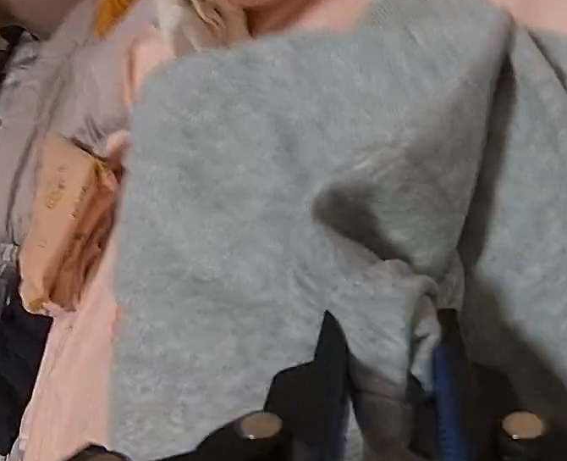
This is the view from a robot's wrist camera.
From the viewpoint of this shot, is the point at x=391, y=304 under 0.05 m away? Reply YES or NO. NO
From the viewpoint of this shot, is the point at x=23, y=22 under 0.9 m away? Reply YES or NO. NO
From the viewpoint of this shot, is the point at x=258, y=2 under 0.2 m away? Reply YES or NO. NO
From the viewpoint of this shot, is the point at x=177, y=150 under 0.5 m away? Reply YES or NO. YES
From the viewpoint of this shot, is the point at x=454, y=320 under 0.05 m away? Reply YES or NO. NO
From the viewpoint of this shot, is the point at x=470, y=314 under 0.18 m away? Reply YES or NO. YES
